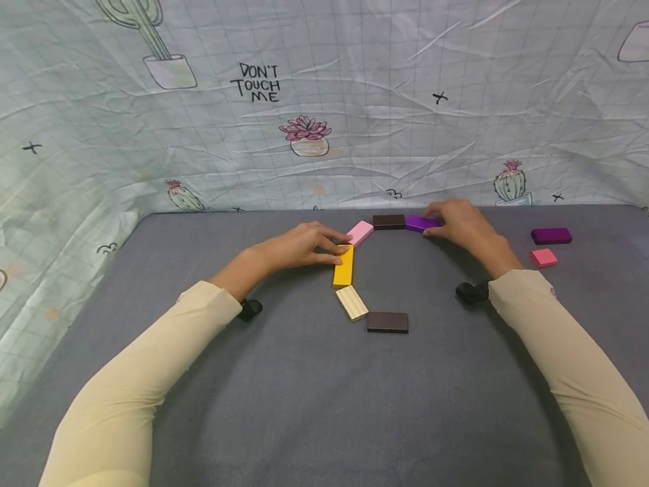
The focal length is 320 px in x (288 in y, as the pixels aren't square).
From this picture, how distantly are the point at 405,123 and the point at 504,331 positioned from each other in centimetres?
38.6

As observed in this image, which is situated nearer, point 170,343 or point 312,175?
point 170,343

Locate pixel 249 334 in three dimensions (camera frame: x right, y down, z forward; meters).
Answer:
(-0.114, 0.154, 0.503)

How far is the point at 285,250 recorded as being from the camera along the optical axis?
1.581 ft

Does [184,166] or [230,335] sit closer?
[230,335]

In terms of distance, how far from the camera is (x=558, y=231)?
1.705ft

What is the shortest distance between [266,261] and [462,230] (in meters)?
0.293

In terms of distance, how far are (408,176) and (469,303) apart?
276mm

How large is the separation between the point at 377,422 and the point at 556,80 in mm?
563

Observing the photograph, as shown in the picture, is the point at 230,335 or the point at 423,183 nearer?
the point at 230,335

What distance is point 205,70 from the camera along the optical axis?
0.468 meters

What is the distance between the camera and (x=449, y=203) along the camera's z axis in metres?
0.499

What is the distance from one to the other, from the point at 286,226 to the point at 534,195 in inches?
19.24

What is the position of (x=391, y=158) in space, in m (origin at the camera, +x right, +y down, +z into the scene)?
(0.118, -0.167, 0.554)

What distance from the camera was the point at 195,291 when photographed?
16.36 inches

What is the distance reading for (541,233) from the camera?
0.524 m

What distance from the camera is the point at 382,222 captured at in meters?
0.601

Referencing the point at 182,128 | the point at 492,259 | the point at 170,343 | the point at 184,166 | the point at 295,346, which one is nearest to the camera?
the point at 170,343

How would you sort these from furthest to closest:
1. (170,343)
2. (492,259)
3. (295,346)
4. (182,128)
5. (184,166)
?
(184,166) → (182,128) → (295,346) → (492,259) → (170,343)

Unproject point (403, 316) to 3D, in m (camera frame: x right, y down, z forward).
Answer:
(0.118, 0.121, 0.467)

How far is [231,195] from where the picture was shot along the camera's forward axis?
0.660 metres

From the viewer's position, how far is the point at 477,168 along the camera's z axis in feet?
1.779

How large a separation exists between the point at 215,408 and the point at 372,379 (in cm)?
21.3
